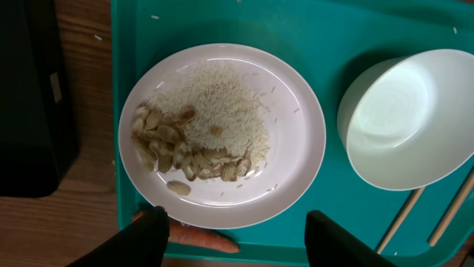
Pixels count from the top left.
If someone accidentally deleted half the image and the part of the teal tray at <333, 36> survived, which half went, left or right?
Left

Of two statements, 'the teal tray at <333, 36> is left of the centre' and 'the teal tray at <333, 36> is right of the centre', which is true, the first or the second?
The second

If a tool sits on the right side of the carrot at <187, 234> in the camera's view and pushes it sideways, will the carrot move away from the gripper?
Yes

